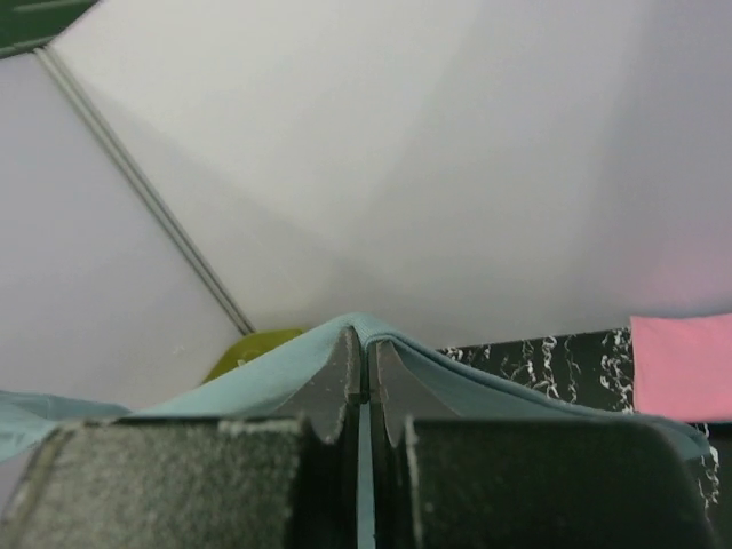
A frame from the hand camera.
Let me know the depth of pixel (137, 227). Report lengths in cm. Answer in a sentence. -> From where the picture was taken, pixel (137, 227) is about 101.3cm away.
In this image, which is closer: pixel (275, 262) or pixel (151, 38)? Answer in a sentence. -> Of pixel (275, 262) and pixel (151, 38), the camera is closer to pixel (151, 38).
Please report the distance between the lens and pixel (241, 41). Report lengths in cm. Answer in a sentence. -> The camera is separated from pixel (241, 41) by 76.4cm.
